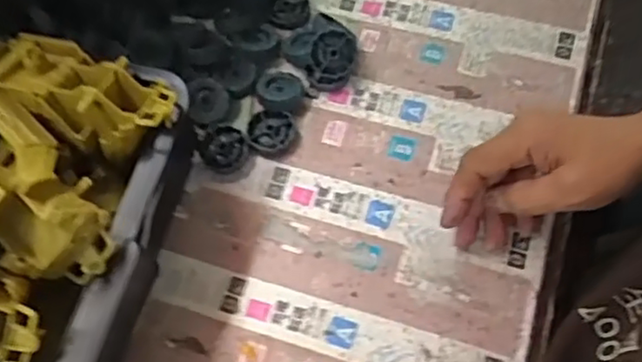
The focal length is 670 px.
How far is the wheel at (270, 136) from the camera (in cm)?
54.2
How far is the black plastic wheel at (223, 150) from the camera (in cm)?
54.3
